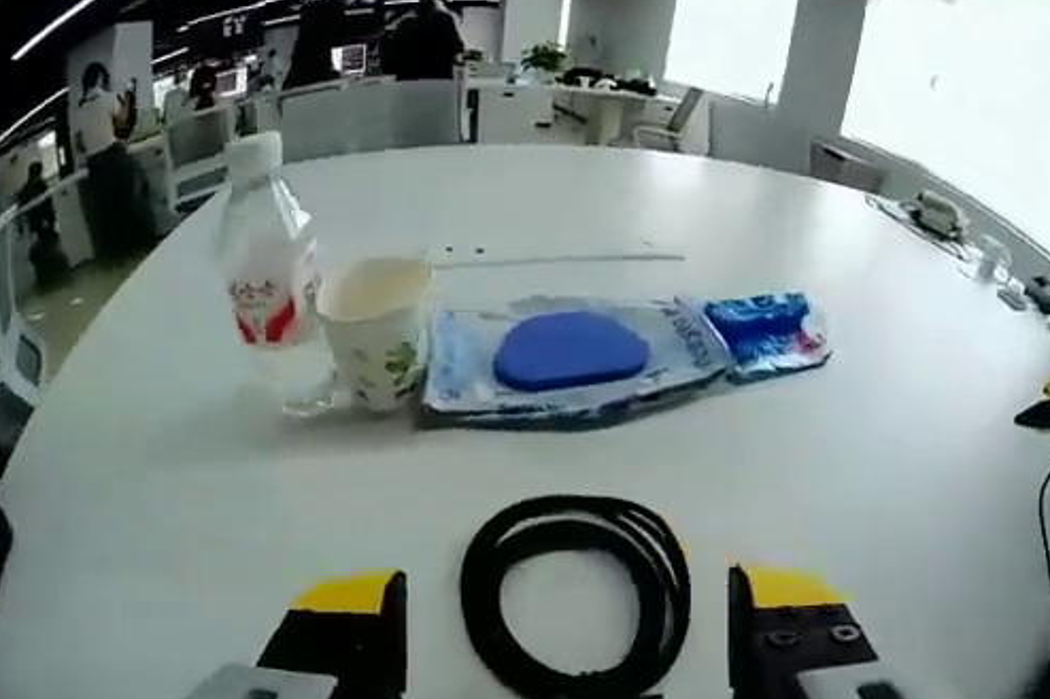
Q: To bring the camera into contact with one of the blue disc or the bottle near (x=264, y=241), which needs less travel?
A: the bottle
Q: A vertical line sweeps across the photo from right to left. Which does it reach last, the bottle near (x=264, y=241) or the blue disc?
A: the bottle
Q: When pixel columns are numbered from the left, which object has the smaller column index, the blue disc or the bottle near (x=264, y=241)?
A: the bottle
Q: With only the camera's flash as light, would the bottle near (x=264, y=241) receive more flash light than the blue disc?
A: yes
